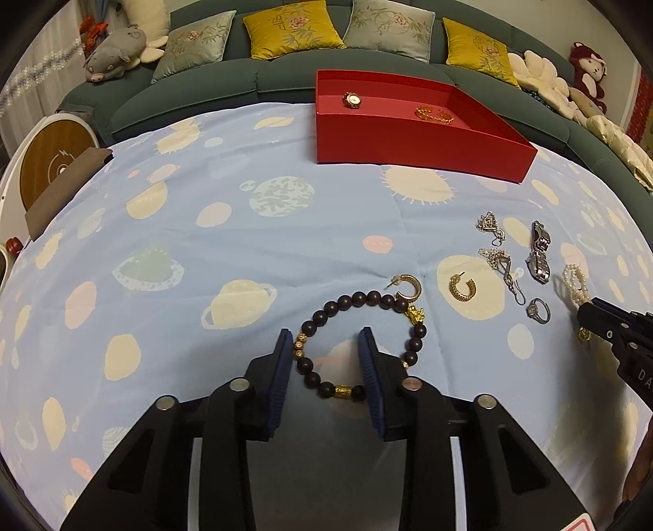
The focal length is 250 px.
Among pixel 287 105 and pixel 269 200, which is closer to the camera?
pixel 269 200

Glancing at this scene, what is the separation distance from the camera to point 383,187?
19.7 centimetres

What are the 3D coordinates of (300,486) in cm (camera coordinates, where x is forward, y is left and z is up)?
(8.4, 1.2, -9.6)

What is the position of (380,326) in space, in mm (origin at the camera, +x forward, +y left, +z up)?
(131, -28, -28)

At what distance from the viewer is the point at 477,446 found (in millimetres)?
51

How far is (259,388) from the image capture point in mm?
78

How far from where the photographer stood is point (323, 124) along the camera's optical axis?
0.180 metres

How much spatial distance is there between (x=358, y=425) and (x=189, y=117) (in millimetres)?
1022

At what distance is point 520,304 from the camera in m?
0.136

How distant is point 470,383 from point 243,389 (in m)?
0.112

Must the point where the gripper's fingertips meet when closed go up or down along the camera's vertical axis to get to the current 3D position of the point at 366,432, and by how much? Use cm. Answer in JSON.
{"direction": "down", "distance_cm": 3.8}

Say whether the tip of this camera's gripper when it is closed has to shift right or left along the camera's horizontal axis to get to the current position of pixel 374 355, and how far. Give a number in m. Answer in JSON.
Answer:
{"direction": "right", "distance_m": 0.019}

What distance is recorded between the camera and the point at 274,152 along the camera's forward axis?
0.230 metres

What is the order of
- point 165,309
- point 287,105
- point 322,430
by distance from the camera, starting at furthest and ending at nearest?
point 287,105 → point 165,309 → point 322,430

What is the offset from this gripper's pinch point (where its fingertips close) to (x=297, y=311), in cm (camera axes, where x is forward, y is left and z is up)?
(0.5, 1.6, 1.5)

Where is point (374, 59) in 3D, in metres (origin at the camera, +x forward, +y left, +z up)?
(0.681, -0.171, 0.802)

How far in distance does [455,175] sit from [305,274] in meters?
0.181

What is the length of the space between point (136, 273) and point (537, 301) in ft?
0.970

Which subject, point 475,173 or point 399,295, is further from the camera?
point 475,173

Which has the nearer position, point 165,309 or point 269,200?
point 165,309

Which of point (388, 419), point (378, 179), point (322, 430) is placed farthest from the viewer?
point (378, 179)

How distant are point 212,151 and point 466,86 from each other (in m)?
0.944

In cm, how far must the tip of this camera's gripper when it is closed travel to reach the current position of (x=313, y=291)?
2.9

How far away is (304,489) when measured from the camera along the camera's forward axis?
0.274ft

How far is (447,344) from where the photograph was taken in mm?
124

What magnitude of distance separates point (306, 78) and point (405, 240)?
0.791 meters

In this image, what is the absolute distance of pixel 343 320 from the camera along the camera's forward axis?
0.437ft
